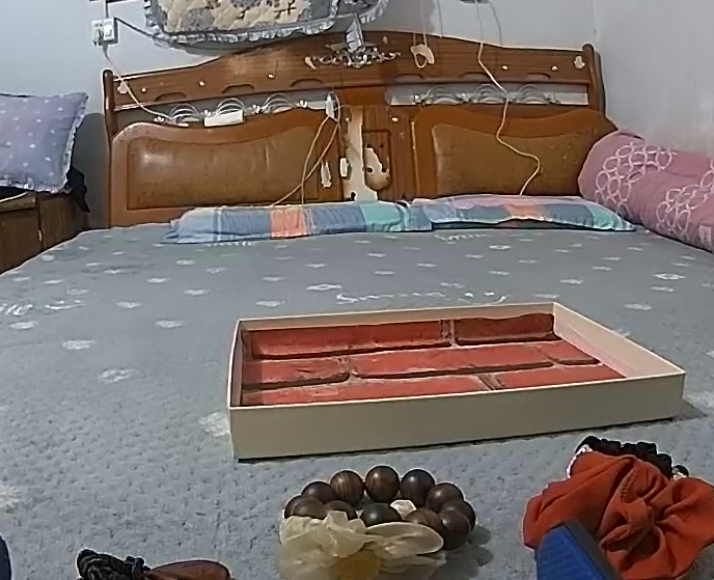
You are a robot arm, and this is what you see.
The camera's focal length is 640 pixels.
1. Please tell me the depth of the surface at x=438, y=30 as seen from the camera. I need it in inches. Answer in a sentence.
From where the picture was taken, the surface at x=438, y=30 is about 86 inches away.
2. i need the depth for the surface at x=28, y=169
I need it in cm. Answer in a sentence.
The surface at x=28, y=169 sits 180 centimeters from the camera.
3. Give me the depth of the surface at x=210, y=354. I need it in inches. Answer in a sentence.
Seen from the camera, the surface at x=210, y=354 lies at a depth of 24 inches.
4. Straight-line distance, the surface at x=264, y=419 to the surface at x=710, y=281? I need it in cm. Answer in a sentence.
The distance separating the surface at x=264, y=419 and the surface at x=710, y=281 is roughly 90 centimeters.
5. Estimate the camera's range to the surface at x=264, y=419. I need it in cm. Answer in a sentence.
Measured from the camera, the surface at x=264, y=419 is 38 centimeters away.
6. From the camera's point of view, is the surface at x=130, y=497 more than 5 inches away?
Yes
